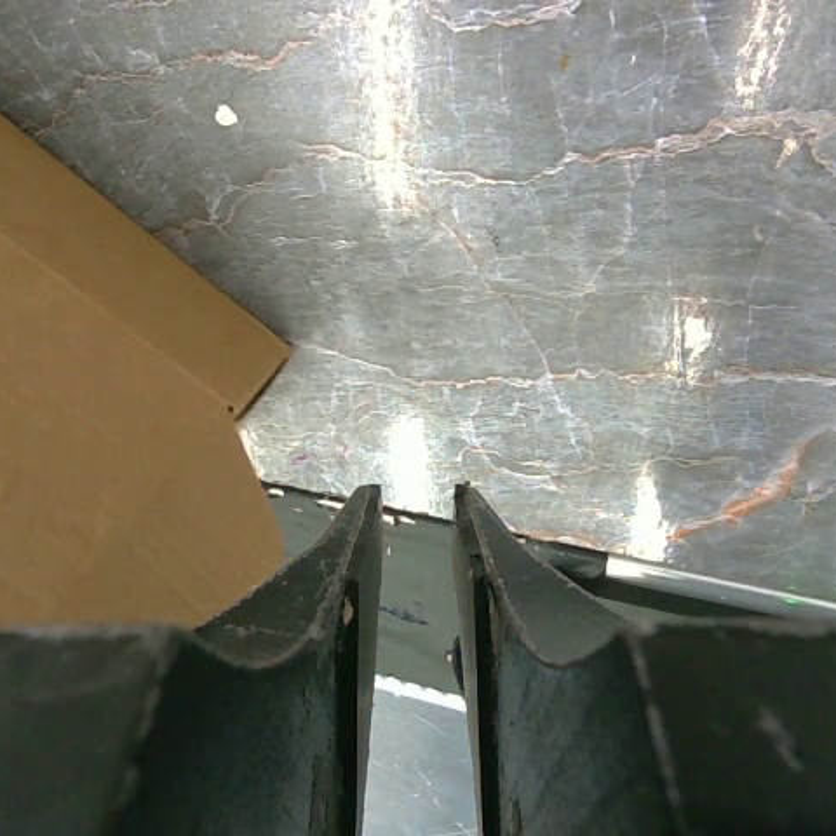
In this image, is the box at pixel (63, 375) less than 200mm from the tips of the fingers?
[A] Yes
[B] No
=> [A]
